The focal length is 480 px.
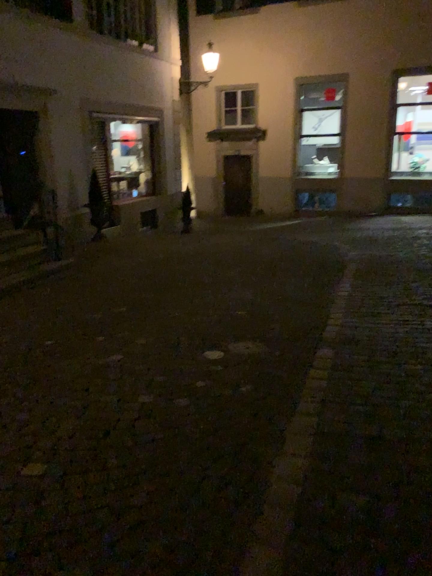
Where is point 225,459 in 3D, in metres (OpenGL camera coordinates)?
(0.05, -0.89, -2.39)

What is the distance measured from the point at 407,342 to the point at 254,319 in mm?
1391

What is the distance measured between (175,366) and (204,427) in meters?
0.90

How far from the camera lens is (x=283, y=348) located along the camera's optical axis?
391cm

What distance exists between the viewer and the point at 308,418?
2.78 metres

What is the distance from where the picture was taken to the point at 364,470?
7.46ft

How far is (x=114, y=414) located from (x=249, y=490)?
3.29 feet

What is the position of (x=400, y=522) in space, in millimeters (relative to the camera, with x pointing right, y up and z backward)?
(750, -972, -1932)

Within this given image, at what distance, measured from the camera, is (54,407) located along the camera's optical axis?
289 centimetres

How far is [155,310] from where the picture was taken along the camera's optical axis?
15.9 ft

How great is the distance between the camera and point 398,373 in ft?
11.0

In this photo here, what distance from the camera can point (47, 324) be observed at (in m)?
4.44

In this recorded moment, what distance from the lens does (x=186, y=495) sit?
83.3 inches

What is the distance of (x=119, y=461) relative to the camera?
235 centimetres

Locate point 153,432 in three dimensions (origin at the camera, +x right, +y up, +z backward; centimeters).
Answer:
(-34, -83, -262)

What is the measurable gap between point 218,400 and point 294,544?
1.23 m

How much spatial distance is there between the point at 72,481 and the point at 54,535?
33 centimetres

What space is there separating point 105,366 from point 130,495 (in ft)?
4.92
